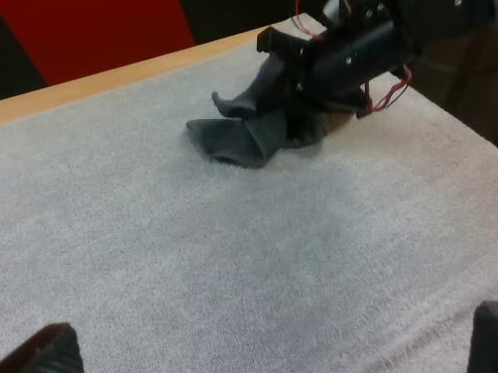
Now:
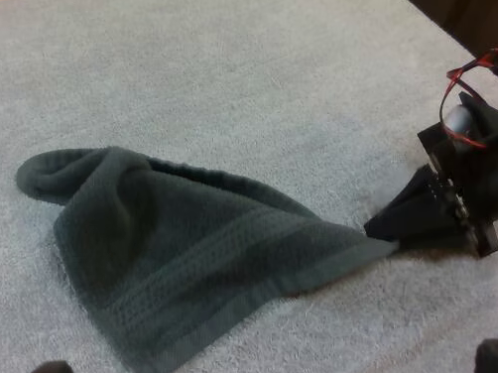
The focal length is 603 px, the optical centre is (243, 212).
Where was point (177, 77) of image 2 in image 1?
[194, 177]
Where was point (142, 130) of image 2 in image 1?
[164, 230]
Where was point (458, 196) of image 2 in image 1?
moved
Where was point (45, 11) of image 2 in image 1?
[69, 125]
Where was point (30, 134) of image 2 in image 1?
[59, 243]
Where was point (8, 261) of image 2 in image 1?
out of view
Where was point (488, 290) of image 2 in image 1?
out of view
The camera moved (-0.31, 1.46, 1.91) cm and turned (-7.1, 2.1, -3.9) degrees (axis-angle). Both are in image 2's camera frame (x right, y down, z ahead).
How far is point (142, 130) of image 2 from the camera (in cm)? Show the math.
Same point in image 1: (164, 230)
Lens distortion: small
With the camera's turn undone = (164, 230) rotated by (7.1, -2.1, 3.9) degrees = (142, 149)
Parallax in y = 149 - 130 = 19 px
Pixels from centre = 149 - 212 = -63 px
Depth = (focal length * move down - pixels from centre * move ahead) / parallax = (603 * 1.46 - (-63) * 1.91) / 19 = (880.38 - (-120.33)) / 19 = 1000.71 / 19 = 52.7 cm
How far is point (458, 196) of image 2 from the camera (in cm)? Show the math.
Same point in image 1: it moved, so can't triangulate
Depth: about 43.4 cm
